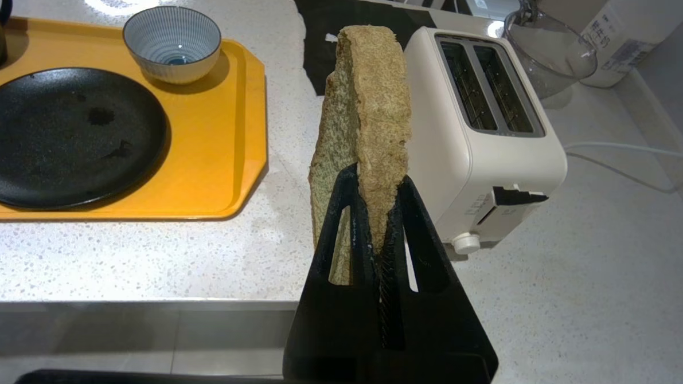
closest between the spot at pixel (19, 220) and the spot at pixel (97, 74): The spot at pixel (19, 220).
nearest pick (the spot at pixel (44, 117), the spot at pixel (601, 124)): The spot at pixel (44, 117).
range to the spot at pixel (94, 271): 363 mm.
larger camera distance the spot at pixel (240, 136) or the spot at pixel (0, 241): The spot at pixel (240, 136).
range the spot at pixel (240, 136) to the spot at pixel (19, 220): 249 mm.
